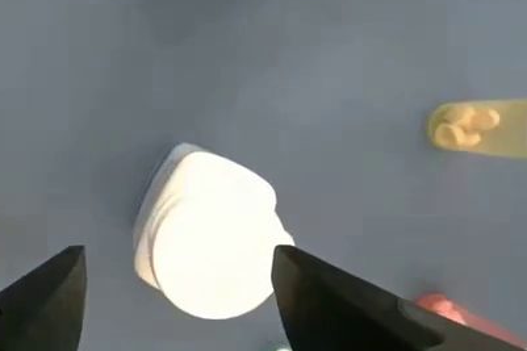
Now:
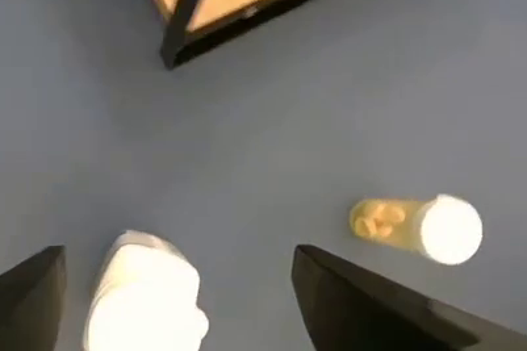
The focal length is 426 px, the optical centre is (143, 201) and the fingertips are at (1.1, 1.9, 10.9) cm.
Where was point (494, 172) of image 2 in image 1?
out of view
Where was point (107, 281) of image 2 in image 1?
[169, 195]
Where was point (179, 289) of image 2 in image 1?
[249, 203]
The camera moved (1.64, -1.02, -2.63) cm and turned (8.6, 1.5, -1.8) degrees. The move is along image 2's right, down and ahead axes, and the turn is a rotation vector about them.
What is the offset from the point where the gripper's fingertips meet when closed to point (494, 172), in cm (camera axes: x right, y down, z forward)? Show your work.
Match in image 1: out of view, so can't triangulate
Depth by eye ≈ 23.0 cm
Right of the camera ≈ 19.2 cm
Down from the camera ≈ -1.6 cm
From the fingertips = (right, down, depth) - fingertips = (19.2, -1.6, 23.0) - (1.1, 1.9, 10.9) = (18.1, -3.5, 12.1) cm
Would the fingertips close on that exact spot? no
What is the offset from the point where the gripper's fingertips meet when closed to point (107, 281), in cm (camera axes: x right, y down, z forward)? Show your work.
Match in image 1: (169, 195)
Lens distortion: small
With the camera's turn undone = (169, 195) rotated by (-8.6, -1.5, 1.8) degrees = (157, 260)
Parallax in x = 157 - 107 = 50 px
Pixels from centre = 157 - 143 = 14 px
Depth = (focal length * move right - pixels from centre * move ahead) / parallax = (426 * 1.64 - 14 * (-2.63)) / 50 = (698.64 - (-36.82)) / 50 = 735.46 / 50 = 14.7 cm
Right of the camera = (x - centre x) * depth / focal length = (107 - 143) * 14.7 / 426 = -1.2 cm
Down from the camera = (y - centre y) * depth / focal length = (281 - 201) * 14.7 / 426 = 2.8 cm
From the fingertips = (right, down, depth) - fingertips = (-1.2, 2.8, 14.7) - (1.1, 1.9, 10.9) = (-2.3, 0.9, 3.8) cm
Would the fingertips close on that exact spot? no
